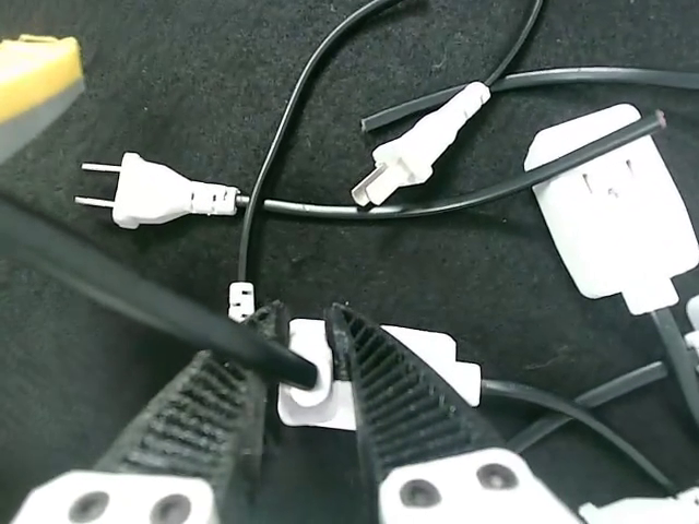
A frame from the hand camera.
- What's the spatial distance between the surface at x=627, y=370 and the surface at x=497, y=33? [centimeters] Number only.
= 11
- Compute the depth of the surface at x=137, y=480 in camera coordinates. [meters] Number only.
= 0.08
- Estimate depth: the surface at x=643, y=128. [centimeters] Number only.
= 12
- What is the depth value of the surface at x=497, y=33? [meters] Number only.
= 0.17
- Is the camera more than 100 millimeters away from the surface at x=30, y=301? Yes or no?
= Yes.
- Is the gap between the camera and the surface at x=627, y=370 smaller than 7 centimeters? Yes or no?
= No.
